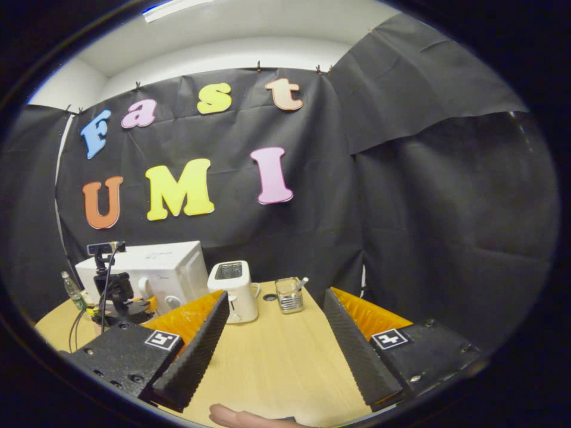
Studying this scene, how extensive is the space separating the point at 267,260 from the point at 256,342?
52.6 cm

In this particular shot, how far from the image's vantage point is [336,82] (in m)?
0.88

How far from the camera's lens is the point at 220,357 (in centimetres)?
32.3

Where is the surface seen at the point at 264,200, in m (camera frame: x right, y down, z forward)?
(-0.099, -0.075, 0.897)

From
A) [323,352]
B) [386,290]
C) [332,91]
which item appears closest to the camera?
[323,352]

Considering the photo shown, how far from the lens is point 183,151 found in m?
0.83

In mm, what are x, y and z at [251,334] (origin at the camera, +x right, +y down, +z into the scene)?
(-88, 390, 434)

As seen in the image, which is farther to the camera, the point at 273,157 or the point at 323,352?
the point at 273,157

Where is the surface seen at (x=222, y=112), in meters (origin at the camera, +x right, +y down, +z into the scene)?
(-0.334, -0.637, 0.870)

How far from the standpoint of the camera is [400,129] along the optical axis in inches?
22.79

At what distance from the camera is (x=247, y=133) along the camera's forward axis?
0.89 metres

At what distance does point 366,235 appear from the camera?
924 mm

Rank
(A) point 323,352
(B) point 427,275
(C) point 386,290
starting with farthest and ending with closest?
(C) point 386,290 > (B) point 427,275 > (A) point 323,352

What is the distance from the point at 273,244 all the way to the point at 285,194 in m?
0.28

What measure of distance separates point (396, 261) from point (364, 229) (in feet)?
0.89

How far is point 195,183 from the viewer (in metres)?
0.85

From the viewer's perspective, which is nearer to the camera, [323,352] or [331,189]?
[323,352]

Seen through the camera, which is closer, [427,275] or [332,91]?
[427,275]

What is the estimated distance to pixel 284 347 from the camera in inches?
14.75

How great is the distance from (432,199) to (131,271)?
982mm

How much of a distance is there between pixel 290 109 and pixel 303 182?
48.5 cm

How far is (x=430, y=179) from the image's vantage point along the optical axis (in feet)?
1.68

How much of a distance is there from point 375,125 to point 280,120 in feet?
1.61
